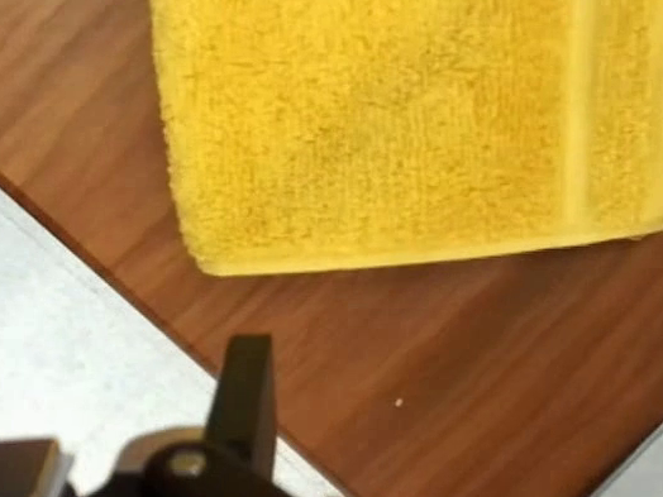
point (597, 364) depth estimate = 29 cm
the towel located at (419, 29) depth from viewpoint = 25 cm
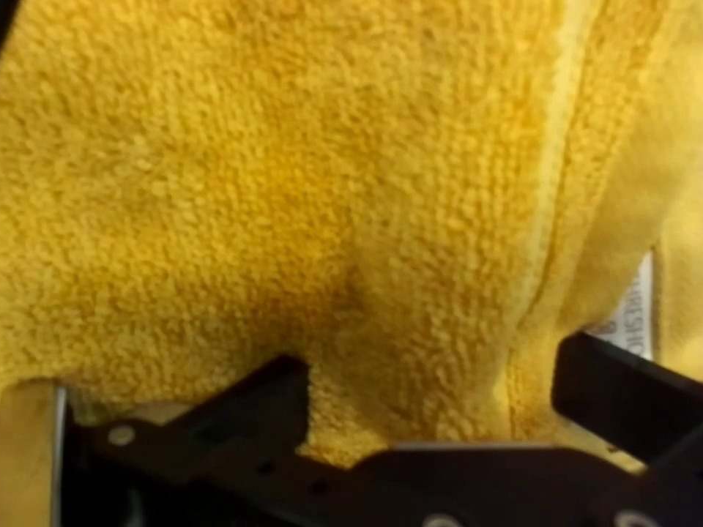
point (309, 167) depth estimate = 11 cm
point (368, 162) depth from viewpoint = 11 cm
